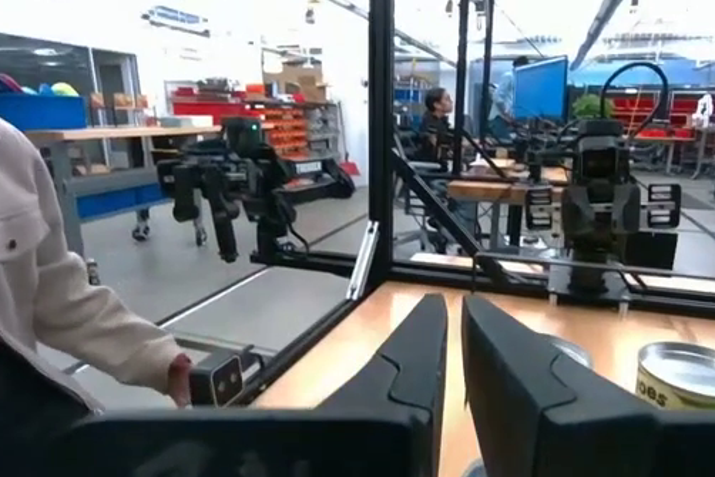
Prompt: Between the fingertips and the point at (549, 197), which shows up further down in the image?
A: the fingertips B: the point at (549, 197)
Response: A

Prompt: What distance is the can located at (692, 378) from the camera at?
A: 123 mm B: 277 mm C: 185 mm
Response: B

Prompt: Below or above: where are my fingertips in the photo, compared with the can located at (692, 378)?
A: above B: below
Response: A

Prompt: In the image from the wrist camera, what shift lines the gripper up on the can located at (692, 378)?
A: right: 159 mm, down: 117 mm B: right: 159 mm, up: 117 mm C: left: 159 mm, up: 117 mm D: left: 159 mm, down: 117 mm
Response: A

